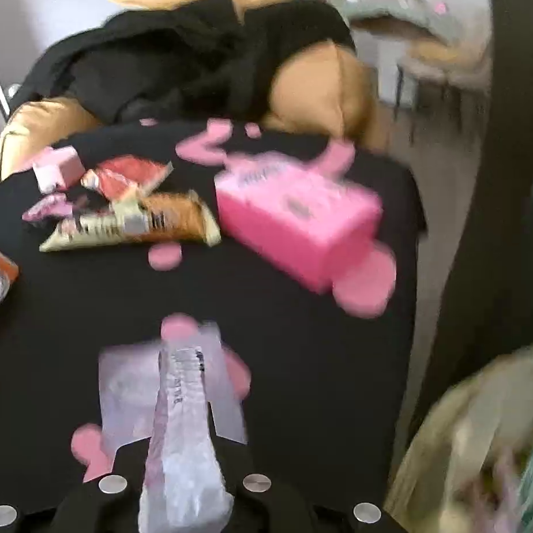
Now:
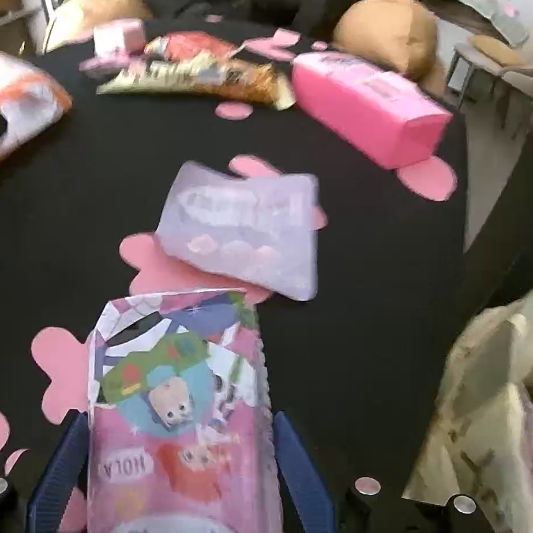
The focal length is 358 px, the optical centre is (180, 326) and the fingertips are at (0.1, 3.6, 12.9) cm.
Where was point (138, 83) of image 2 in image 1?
[73, 241]
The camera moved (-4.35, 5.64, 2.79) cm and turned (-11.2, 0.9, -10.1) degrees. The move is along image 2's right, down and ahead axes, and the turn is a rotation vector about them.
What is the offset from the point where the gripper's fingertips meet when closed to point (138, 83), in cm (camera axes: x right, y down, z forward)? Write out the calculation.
In image 1: (73, 241)
Lens distortion: too large to triangulate
Depth by eye: about 24.4 cm
Right of the camera: about -3.5 cm
Down from the camera: about -20.1 cm
Offset = (right, down, depth) - fingertips = (-3.5, -20.1, 24.4) - (0.1, 3.6, 12.9) = (-3.6, -23.7, 11.5) cm
Between the fingers? no
